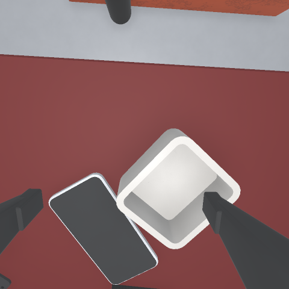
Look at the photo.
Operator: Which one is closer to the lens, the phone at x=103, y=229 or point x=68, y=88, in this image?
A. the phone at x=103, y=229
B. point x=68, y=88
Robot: B
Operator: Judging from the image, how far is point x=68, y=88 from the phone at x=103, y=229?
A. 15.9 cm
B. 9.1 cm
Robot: A
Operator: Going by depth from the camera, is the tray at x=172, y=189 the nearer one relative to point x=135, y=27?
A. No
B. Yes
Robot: B
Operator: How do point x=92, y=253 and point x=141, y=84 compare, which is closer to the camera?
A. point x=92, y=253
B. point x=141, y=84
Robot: B
